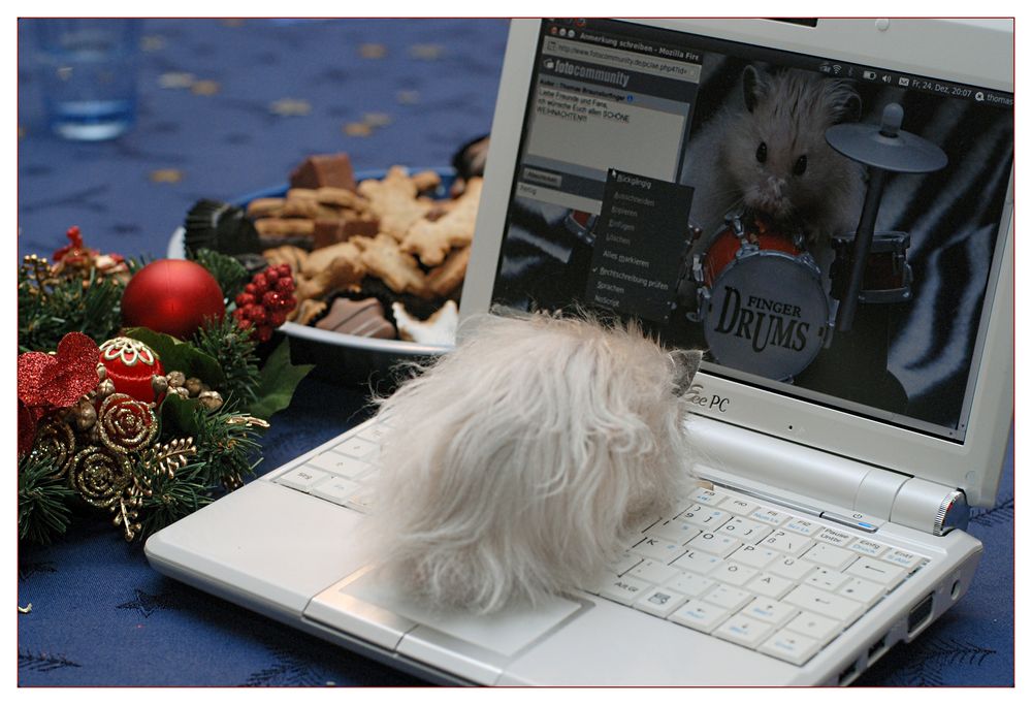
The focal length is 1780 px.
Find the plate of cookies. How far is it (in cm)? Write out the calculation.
Position in the image: (354, 256)
Endpoints: (184, 222), (462, 281)
Apparent size = sqrt((462 - 184)^2 + (281 - 222)^2) = 284 px
Physical size ≈ 12.9 cm
Distance from the camera = focal length * physical size / apparent size = 1780 * 12.9 / 284 = 80.9 cm
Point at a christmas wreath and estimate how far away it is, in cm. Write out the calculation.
Position in the image: (141, 385)
Endpoints: (18, 524), (268, 267)
Apparent size = sqrt((268 - 18)^2 + (524 - 267)^2) = 359 px
Physical size ≈ 13.4 cm
Distance from the camera = focal length * physical size / apparent size = 1780 * 13.4 / 359 = 66.4 cm
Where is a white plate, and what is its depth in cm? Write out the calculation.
Position in the image: (335, 343)
Endpoints: (240, 198), (389, 367)
Apparent size = sqrt((389 - 240)^2 + (367 - 198)^2) = 225 px
Physical size ≈ 9.2 cm
Distance from the camera = focal length * physical size / apparent size = 1780 * 9.2 / 225 = 72.8 cm
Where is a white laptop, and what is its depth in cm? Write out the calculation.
Position in the image: (772, 373)
Endpoints: (407, 670), (1007, 26)
Apparent size = sqrt((1007 - 407)^2 + (670 - 26)^2) = 880 px
Physical size ≈ 31.2 cm
Distance from the camera = focal length * physical size / apparent size = 1780 * 31.2 / 880 = 63.1 cm
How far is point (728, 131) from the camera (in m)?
0.653
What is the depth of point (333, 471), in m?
0.658
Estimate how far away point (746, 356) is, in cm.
65.9
